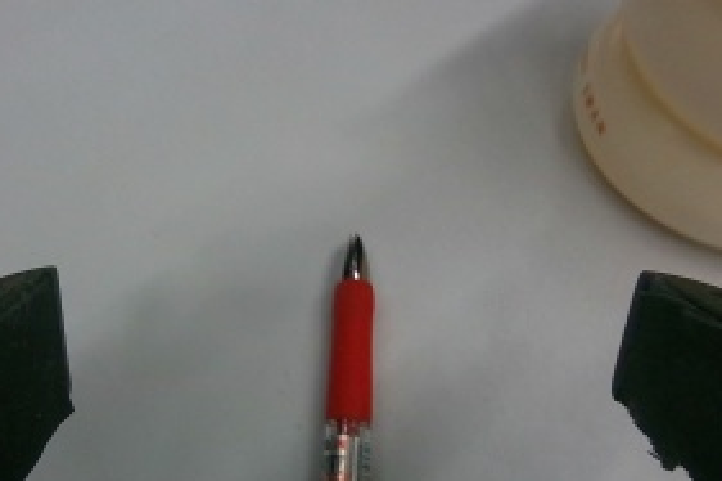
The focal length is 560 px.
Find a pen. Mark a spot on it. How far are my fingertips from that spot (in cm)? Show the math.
Where the fingertips would meet: at (335, 305), depth ≈ 11.4 cm
Pen: at (345, 456), depth ≈ 13.4 cm
Forward = object depth − fingertip depth = 13.4 − 11.4 = 2.0 cm
Right of the fingertips ≈ 0.4 cm
Down from the fingertips ≈ 3.8 cm
Straight-line distance = √(forward² + right² + down²) = √(2.0² + 0.4² + 3.8²) = 4.3 cm
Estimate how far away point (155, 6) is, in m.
0.226
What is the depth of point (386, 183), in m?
0.182
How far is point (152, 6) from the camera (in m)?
0.226
